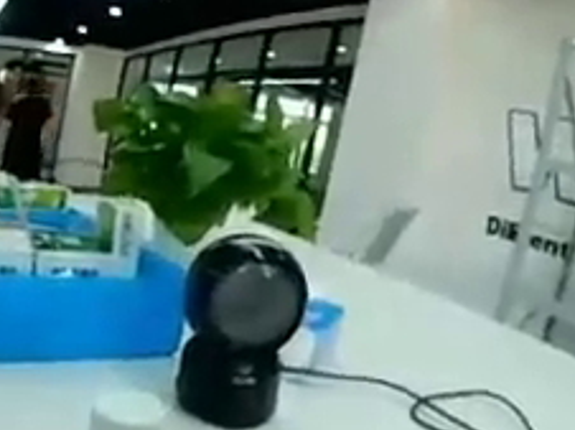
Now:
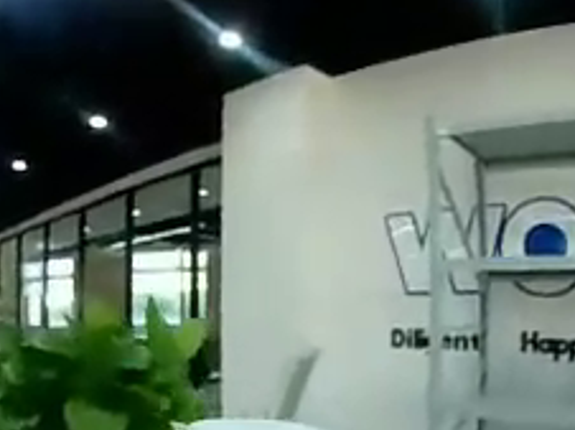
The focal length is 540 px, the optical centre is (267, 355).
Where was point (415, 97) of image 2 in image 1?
[565, 10]
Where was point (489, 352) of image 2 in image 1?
[574, 263]
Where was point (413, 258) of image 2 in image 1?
[527, 157]
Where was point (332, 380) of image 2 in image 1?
[424, 240]
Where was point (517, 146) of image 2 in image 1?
out of view
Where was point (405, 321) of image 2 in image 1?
[503, 212]
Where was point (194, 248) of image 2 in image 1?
[320, 101]
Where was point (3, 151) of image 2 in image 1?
out of view
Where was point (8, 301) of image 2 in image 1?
hidden
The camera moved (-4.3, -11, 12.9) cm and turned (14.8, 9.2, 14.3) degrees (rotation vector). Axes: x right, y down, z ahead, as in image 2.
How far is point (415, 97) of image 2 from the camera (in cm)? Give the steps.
Match in image 1: (565, 10)
Lens distortion: too large to triangulate
Estimated depth ≈ 264.9 cm
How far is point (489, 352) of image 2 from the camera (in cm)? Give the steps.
Match in image 1: (574, 263)
Lens distortion: too large to triangulate
Estimated depth ≈ 248.3 cm
